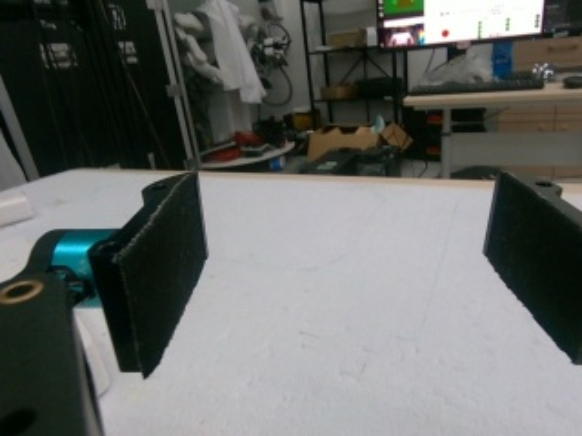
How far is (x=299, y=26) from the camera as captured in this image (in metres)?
3.306

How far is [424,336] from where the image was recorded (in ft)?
0.694

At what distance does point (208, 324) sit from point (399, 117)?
2940 mm

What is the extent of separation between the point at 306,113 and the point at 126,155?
2.054 m

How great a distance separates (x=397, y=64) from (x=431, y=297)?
124.69 inches

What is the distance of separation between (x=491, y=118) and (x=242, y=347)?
8.308 feet

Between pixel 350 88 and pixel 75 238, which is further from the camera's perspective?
pixel 350 88

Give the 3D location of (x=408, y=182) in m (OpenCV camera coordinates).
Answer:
(0.134, -0.040, 0.443)

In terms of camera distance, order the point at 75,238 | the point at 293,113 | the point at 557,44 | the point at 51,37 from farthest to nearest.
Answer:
the point at 293,113 > the point at 557,44 > the point at 51,37 > the point at 75,238

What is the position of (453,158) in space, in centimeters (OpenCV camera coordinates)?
(75.3, -27.4, 178.2)

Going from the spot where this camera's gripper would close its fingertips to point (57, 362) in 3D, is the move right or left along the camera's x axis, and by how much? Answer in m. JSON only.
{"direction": "left", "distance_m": 0.046}

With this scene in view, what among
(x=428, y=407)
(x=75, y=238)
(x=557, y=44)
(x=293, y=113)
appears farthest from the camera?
(x=293, y=113)

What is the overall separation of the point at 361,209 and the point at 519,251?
0.293 m

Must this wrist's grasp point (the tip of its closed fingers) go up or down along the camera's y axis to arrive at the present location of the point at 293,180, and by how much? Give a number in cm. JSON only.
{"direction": "up", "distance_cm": 5.4}

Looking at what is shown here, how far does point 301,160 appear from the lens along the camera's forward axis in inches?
132.69

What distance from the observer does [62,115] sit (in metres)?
1.418

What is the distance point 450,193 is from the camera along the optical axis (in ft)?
1.313

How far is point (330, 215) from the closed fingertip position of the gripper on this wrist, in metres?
0.275

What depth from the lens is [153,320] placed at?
3.24 inches

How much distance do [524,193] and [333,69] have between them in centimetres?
354.6

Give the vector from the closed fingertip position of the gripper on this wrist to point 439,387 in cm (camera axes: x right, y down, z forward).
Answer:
(5.3, 7.2, 6.7)

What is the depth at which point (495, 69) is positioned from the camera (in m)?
1.591

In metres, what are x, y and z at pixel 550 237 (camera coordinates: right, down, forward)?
(0.058, 0.004, 0.085)

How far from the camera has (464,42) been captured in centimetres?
149.1

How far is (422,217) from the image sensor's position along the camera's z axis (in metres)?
0.353

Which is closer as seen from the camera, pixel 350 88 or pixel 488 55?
pixel 488 55

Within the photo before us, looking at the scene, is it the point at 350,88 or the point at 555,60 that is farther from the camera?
the point at 350,88
